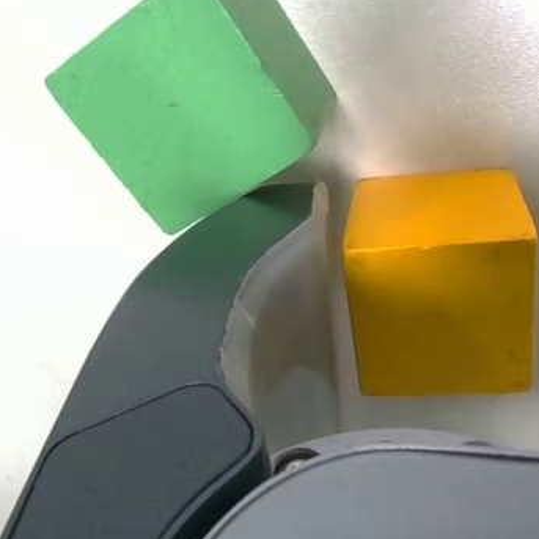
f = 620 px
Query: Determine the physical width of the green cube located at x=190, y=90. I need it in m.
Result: 0.053 metres
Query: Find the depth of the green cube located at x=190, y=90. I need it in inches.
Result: 4.6 inches
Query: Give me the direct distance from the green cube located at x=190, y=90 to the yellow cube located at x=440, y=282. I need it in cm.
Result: 6.2 centimetres
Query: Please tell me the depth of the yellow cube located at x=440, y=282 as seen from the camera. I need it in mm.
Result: 123 millimetres
